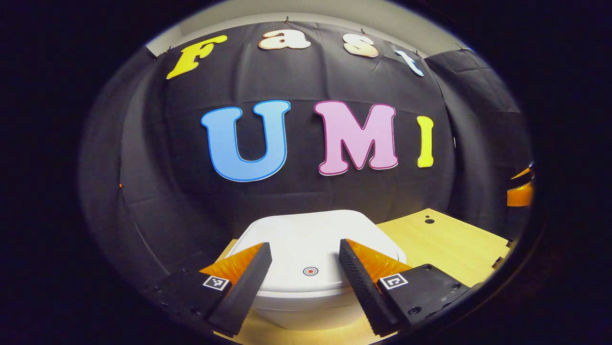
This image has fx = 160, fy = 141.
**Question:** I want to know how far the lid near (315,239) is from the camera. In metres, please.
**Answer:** 0.195

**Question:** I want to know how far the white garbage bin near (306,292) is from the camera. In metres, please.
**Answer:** 0.102

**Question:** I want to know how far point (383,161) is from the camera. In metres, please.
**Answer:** 0.571

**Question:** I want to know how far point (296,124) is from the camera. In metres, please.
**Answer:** 0.496

